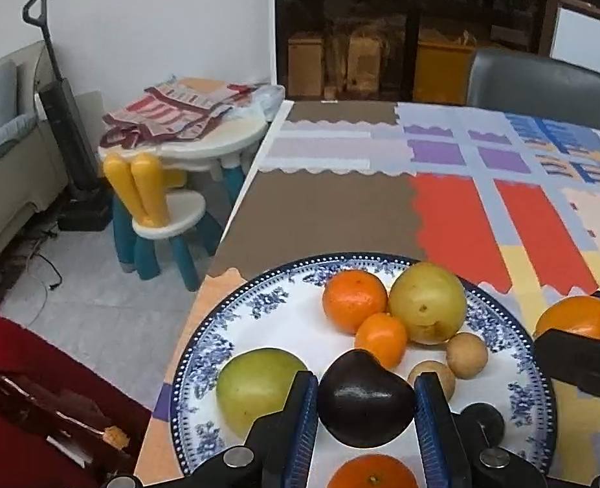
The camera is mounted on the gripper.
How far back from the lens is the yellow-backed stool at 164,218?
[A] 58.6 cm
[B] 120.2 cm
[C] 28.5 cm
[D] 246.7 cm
B
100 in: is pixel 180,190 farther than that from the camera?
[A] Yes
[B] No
B
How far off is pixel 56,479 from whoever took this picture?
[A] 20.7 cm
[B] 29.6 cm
B
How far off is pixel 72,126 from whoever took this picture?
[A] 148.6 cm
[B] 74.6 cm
A
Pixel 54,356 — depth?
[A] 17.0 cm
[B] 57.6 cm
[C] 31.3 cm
C
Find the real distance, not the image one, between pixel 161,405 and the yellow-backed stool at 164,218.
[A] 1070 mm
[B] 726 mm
A
